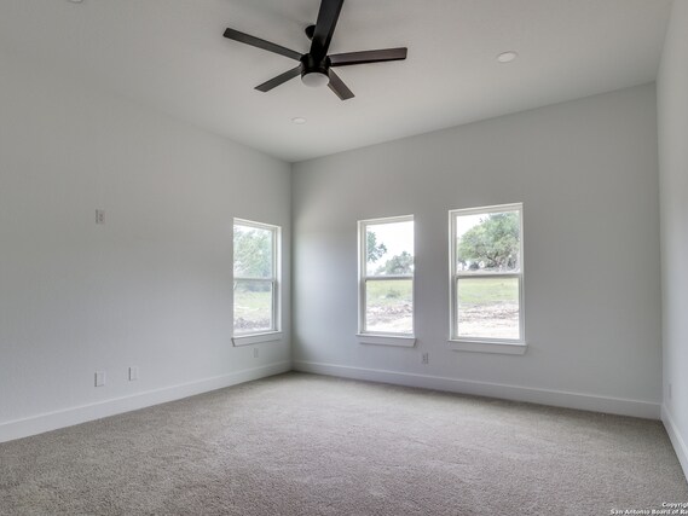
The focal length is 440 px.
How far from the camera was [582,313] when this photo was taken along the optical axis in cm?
409

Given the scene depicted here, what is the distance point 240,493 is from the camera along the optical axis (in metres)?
2.37

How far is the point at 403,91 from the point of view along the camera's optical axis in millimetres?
3943

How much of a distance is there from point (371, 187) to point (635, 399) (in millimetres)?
3376

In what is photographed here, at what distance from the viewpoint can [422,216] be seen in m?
5.01

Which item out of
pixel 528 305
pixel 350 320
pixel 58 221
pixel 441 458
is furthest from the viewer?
pixel 350 320

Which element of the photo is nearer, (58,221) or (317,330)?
(58,221)

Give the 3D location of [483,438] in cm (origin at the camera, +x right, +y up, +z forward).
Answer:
(104, -135, 331)

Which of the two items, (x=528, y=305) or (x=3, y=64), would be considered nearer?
(x=3, y=64)

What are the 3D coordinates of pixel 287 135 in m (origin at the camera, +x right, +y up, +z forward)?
(-0.66, 1.41, 5.02)

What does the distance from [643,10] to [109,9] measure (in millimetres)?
3424

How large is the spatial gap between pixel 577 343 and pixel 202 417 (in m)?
3.44

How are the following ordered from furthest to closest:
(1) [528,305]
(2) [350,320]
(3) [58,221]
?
(2) [350,320] → (1) [528,305] → (3) [58,221]

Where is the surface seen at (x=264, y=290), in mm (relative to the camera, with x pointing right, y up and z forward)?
(-1043, -424, 5622)

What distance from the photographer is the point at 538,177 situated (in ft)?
14.3

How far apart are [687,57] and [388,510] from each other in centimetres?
294

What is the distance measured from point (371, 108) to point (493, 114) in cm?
128

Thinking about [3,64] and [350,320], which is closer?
[3,64]

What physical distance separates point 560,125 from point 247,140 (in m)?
3.36

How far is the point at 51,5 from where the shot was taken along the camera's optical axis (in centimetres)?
268

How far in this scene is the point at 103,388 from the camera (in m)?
3.71

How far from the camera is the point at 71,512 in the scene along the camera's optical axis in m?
2.14

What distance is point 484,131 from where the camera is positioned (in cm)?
467
